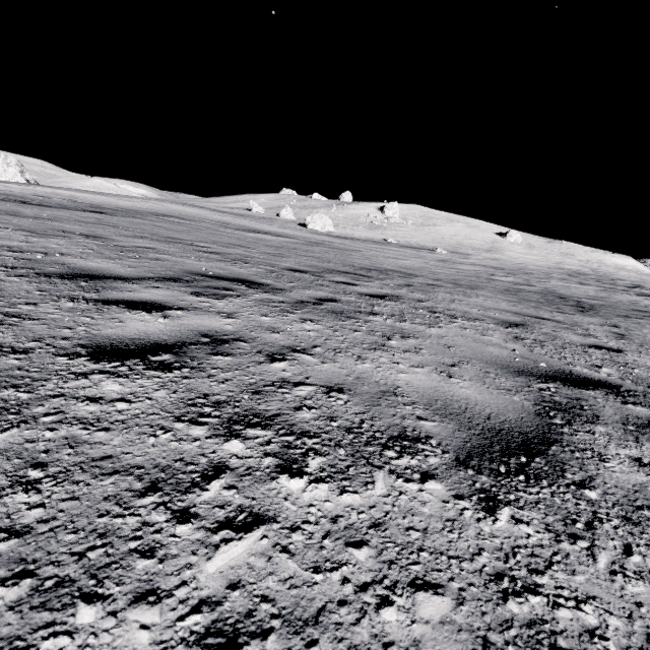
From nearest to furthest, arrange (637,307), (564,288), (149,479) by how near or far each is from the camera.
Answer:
(149,479)
(637,307)
(564,288)

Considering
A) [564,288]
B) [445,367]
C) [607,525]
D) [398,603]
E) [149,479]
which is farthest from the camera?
[564,288]

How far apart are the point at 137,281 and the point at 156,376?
7.76 ft

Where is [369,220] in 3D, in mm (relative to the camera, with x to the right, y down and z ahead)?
(8203, -19329, 60344)

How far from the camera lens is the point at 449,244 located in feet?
173

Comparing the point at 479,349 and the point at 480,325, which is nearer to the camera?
the point at 479,349

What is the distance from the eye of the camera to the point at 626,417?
7.45ft

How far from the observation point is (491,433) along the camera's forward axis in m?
1.75

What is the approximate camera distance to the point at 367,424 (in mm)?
1632

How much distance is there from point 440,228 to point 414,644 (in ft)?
227

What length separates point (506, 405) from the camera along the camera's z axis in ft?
6.98

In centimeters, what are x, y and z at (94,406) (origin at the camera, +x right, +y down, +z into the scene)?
(-99, 35, 140)

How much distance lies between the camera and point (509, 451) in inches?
63.4

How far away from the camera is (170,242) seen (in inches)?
311

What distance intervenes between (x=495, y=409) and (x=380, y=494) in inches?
47.9

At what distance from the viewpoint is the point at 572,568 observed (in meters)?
1.02

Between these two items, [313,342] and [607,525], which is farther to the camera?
[313,342]

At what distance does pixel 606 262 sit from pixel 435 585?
268ft

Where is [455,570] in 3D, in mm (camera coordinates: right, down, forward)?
(382, 718, 952)

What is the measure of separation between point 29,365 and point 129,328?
70cm

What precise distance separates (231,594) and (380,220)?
65384 mm

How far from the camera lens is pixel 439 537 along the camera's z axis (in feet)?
3.45
